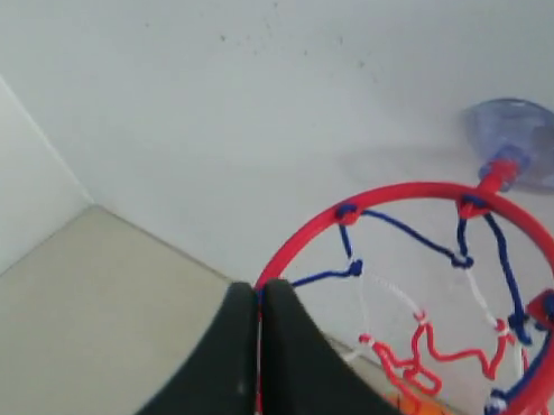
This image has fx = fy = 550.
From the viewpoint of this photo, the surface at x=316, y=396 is 3 inches away.
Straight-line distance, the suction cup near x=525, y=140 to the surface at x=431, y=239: 3 inches.
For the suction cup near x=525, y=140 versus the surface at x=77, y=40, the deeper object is the surface at x=77, y=40.
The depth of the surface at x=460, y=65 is 7 inches.
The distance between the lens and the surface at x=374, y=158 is 10 inches.
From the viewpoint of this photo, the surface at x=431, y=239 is 11 inches away.
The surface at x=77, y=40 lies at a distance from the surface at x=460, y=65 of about 13 inches.
